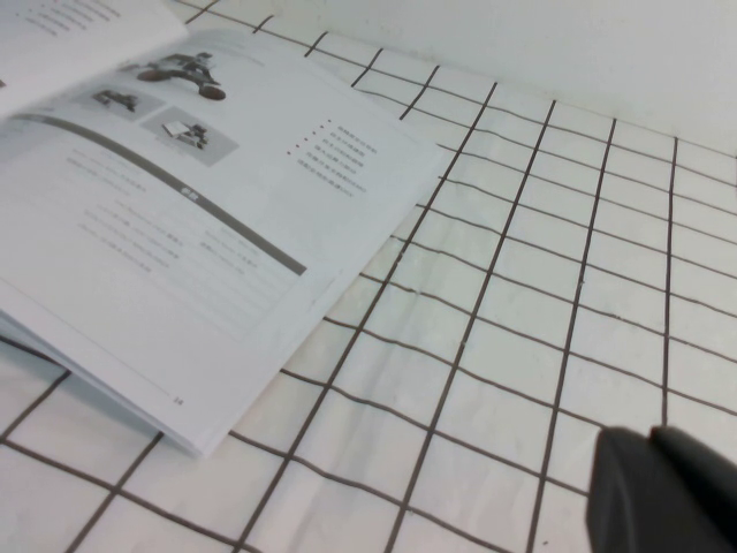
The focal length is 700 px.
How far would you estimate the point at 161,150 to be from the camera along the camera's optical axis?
1.178 feet

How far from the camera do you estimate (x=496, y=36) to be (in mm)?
554

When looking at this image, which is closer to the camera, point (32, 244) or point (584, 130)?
point (32, 244)

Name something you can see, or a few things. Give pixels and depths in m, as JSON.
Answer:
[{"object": "book", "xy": [174, 230], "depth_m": 0.327}]

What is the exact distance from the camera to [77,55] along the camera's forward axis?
16.83 inches

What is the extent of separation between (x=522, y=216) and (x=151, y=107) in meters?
0.226

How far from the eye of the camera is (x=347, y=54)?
1.813 ft

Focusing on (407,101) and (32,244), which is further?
(407,101)

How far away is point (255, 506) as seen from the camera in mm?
258

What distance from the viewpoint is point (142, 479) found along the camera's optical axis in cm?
25.7

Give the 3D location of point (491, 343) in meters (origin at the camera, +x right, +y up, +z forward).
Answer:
(0.062, -0.026, 0.345)

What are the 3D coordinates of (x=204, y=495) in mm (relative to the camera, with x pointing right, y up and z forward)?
(-59, -75, 257)

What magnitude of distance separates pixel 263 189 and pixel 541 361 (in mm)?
169

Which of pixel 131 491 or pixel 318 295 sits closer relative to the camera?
pixel 131 491

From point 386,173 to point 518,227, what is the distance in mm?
87

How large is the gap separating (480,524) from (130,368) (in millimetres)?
149

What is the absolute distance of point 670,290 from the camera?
40.7cm

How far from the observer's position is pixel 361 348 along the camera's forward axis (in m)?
0.325
